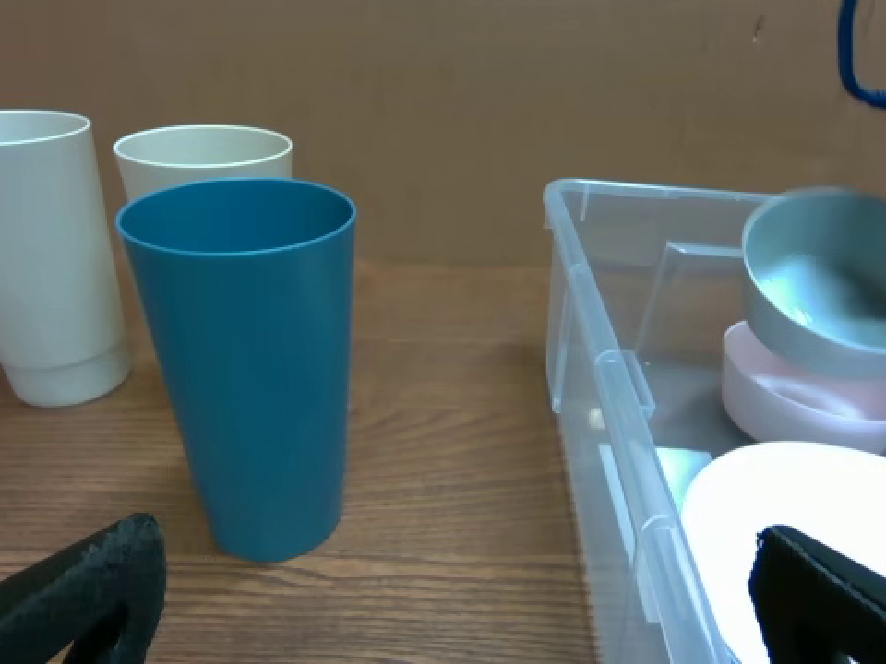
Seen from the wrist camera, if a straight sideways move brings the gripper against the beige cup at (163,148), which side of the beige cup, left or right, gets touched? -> right
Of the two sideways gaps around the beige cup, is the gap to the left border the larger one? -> no
